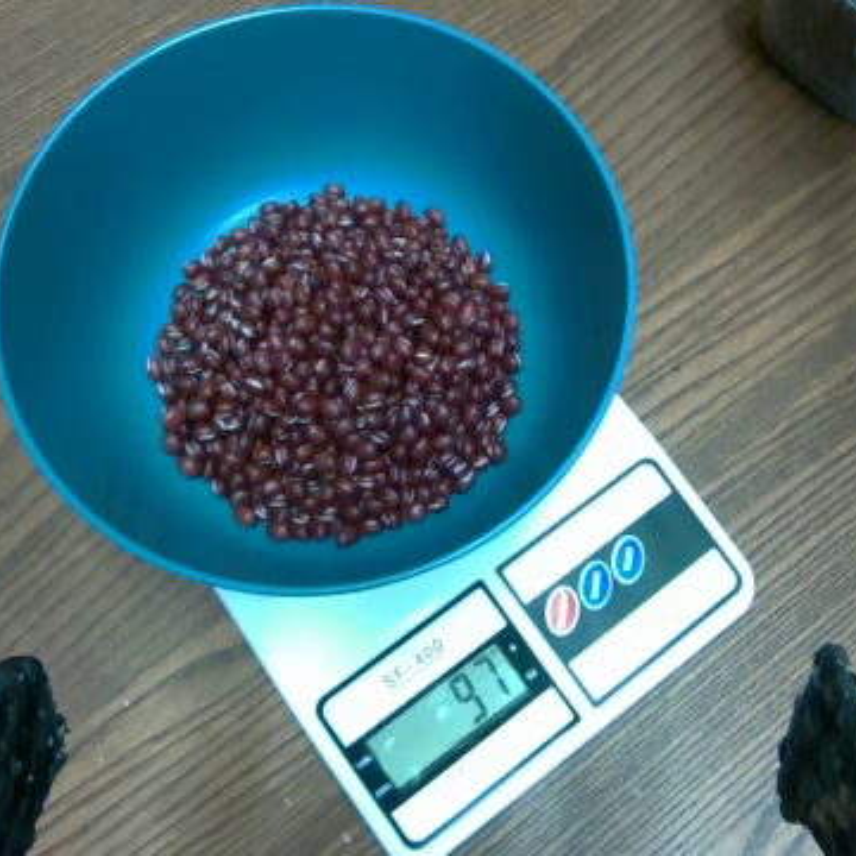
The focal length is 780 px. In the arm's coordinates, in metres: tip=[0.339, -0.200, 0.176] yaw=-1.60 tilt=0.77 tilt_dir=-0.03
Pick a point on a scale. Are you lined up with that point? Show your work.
Scale: pixel (450, 674)
Going straight down, the gripper lands at: (428, 690)
Offset right in the image ≈ 0.007 m
Offset up in the image ≈ 0.005 m
Image right, in the arm's axes = (cos(yaw), sin(yaw)) = (cos(-1.60), sin(-1.60)) = (-0.029, -1.000)
Image up, in the arm's axes = (-sin(yaw), cos(yaw)) = (1.000, -0.029)
Move = offset right × image right + offset up × image up = 0.007 × (-0.029, -1.000) + 0.005 × (1.000, -0.029) = (0.005, -0.007) m
Goal = tip + move = (0.339, -0.200) + (0.005, -0.007) = (0.344, -0.207) m
Length of the move = √(0.005² + (-0.007)²) = 0.009 m
Lined up (within 0.02 m)? 0.009 < 0.02, so yes
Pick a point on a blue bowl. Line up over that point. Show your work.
Blue bowl: pixel (293, 98)
Going straight down, the gripper lands at: (428, 690)
Offset right in the image ≈ -0.046 m
Offset up in the image ≈ 0.180 m
Image right, in the arm's axes = (cos(yaw), sin(yaw)) = (cos(-1.60), sin(-1.60)) = (-0.029, -1.000)
Image up, in the arm's axes = (-sin(yaw), cos(yaw)) = (1.000, -0.029)
Move = offset right × image right + offset up × image up = -0.046 × (-0.029, -1.000) + 0.180 × (1.000, -0.029) = (0.181, 0.041) m
Goal = tip + move = (0.339, -0.200) + (0.181, 0.041) = (0.520, -0.159) m
Length of the move = √(0.181² + 0.041²) = 0.186 m
Lined up before the move (within 0.02 m)? 0.186 ≥ 0.02, so no
